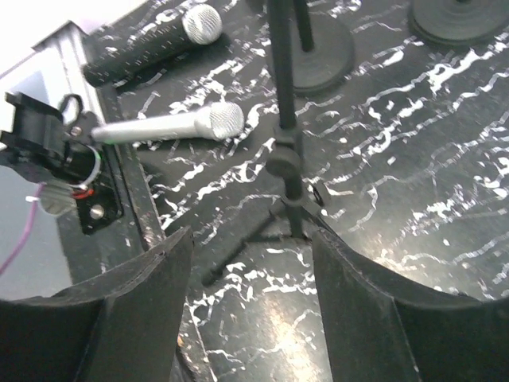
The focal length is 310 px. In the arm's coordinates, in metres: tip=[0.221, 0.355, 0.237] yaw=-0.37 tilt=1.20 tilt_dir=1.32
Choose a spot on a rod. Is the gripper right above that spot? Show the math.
Rod: at (289, 121)
Where the gripper would land: (312, 269)
Gap right in the image ≈ 0.016 m, after correcting for the viewing angle (in raw pixels, the point is left of the landing spot)
Gap up in the image ≈ 0.069 m
Image right, in the arm's axes = (cos(yaw), sin(yaw)) = (cos(-0.37), sin(-0.37)) = (0.932, -0.362)
Image up, in the arm's axes = (-sin(yaw), cos(yaw)) = (0.362, 0.932)
Move = gap right × image right + gap up × image up = 0.016 × (0.932, -0.362) + 0.069 × (0.362, 0.932) = (0.040, 0.059) m
New position = tip + move = (0.221, 0.355) + (0.040, 0.059) = (0.261, 0.414) m
Distance to move = √(0.040² + 0.059²) = 0.071 m
Lined up (within 0.02 m)? 0.071 ≥ 0.02, so no
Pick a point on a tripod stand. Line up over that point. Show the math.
Tripod stand: at (285, 162)
Where the gripper would land: (312, 269)
Gap right in the image ≈ 0.012 m, after correcting for the viewing angle (in raw pixels, the point is left of the landing spot)
Gap up in the image ≈ 0.047 m
Image right, in the arm's axes = (cos(yaw), sin(yaw)) = (cos(-0.37), sin(-0.37)) = (0.932, -0.362)
Image up, in the arm's axes = (-sin(yaw), cos(yaw)) = (0.362, 0.932)
Move = gap right × image right + gap up × image up = 0.012 × (0.932, -0.362) + 0.047 × (0.362, 0.932) = (0.028, 0.039) m
New position = tip + move = (0.221, 0.355) + (0.028, 0.039) = (0.249, 0.394) m
Distance to move = √(0.028² + 0.039²) = 0.048 m
Already lined up (within 0.02 m)? 0.048 ≥ 0.02, so no
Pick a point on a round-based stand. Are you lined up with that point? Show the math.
Round-based stand: at (453, 23)
Where the gripper would land: (312, 269)
Gap right in the image ≈ 0.181 m
Gap up in the image ≈ 0.269 m
Image right, in the arm's axes = (cos(yaw), sin(yaw)) = (cos(-0.37), sin(-0.37)) = (0.932, -0.362)
Image up, in the arm's axes = (-sin(yaw), cos(yaw)) = (0.362, 0.932)
Move = gap right × image right + gap up × image up = 0.181 × (0.932, -0.362) + 0.269 × (0.362, 0.932) = (0.266, 0.185) m
New position = tip + move = (0.221, 0.355) + (0.266, 0.185) = (0.487, 0.540) m
Distance to move = √(0.266² + 0.185²) = 0.324 m
Lined up (within 0.02 m)? 0.324 ≥ 0.02, so no
